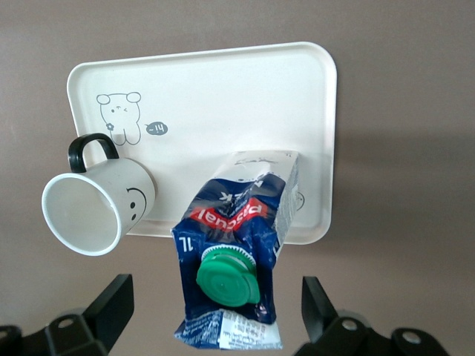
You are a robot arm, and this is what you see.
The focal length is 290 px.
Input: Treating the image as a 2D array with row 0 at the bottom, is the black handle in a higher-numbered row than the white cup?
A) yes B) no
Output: A) yes
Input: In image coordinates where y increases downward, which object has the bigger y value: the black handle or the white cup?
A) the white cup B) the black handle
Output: A) the white cup
